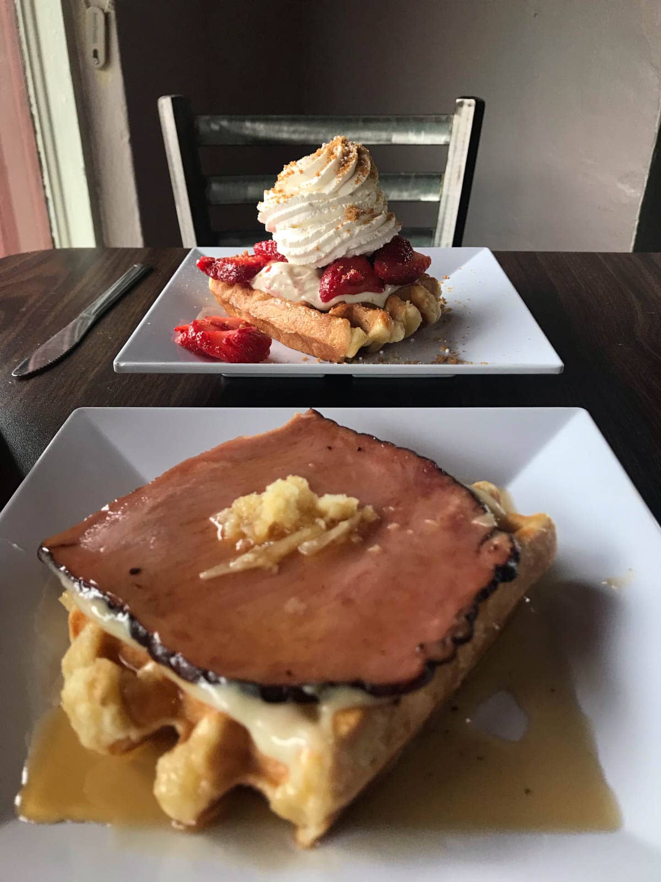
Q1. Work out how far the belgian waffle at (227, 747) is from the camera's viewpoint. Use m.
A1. 0.232 meters or so.

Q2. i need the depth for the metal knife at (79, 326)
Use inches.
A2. Around 17.8 inches.

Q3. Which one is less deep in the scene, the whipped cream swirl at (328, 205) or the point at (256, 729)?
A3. The point at (256, 729) is in front.

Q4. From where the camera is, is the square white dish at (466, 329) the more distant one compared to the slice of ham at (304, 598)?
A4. Yes

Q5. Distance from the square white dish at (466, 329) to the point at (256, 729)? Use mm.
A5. It comes to 270 millimeters.

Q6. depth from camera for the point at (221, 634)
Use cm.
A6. The point at (221, 634) sits about 24.0 centimeters away.

